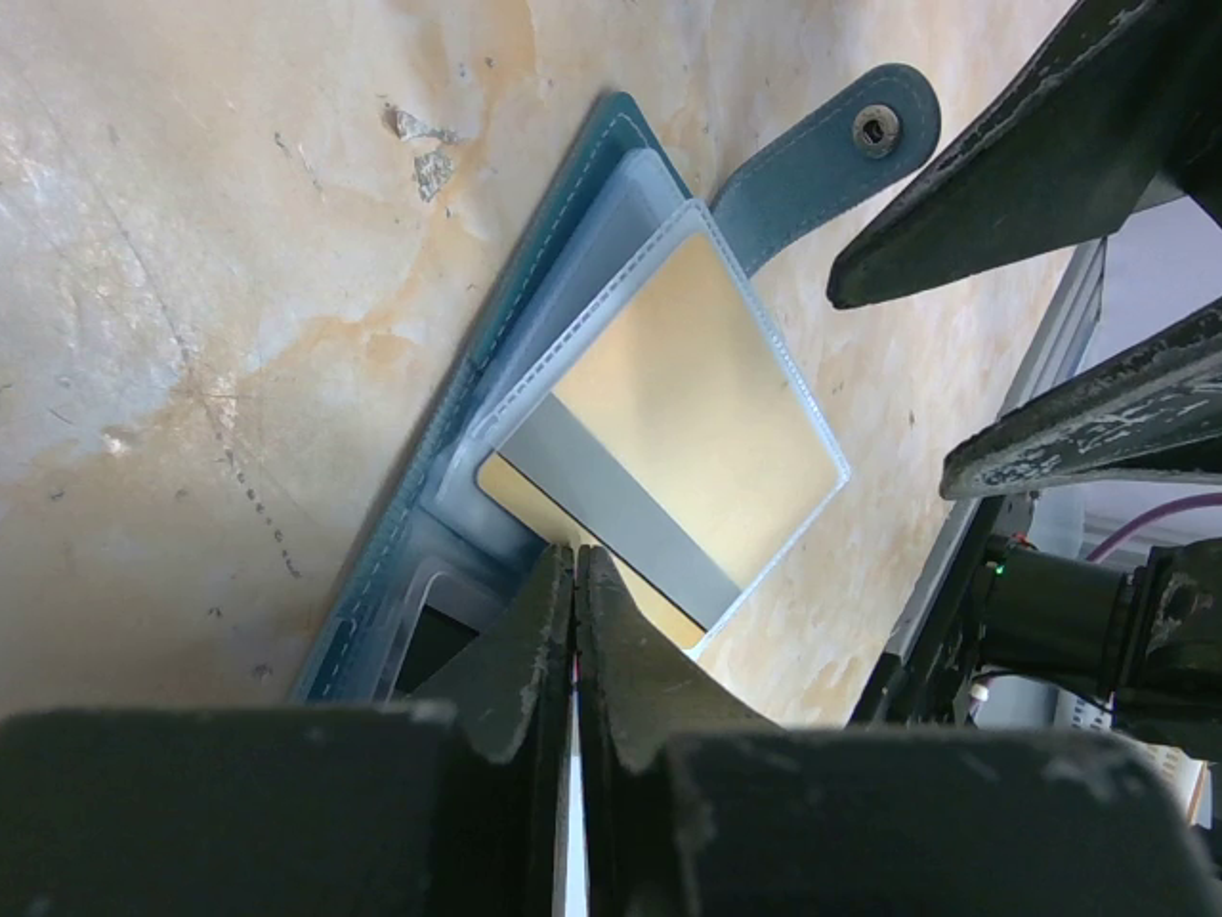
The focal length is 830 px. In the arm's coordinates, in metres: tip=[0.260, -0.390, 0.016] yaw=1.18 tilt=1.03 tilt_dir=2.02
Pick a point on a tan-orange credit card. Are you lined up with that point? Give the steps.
Tan-orange credit card: at (688, 413)
Spot straight below the gripper: (541, 556)
Offset right in the image ~ 0.018 m
Offset up in the image ~ 0.027 m
Image right, in the arm's axes = (cos(yaw), sin(yaw)) = (cos(1.18), sin(1.18)) = (0.381, 0.925)
Image up, in the arm's axes = (-sin(yaw), cos(yaw)) = (-0.925, 0.381)
Move = offset right * image right + offset up * image up = 0.018 * (0.381, 0.925) + 0.027 * (-0.925, 0.381) = (-0.018, 0.027) m
Goal = tip + move = (0.260, -0.390) + (-0.018, 0.027) = (0.242, -0.363) m
Length of the move = sqrt((-0.018)**2 + 0.027**2) = 0.032 m
Lined up (within 0.02 m)? 0.032 >= 0.02, so no
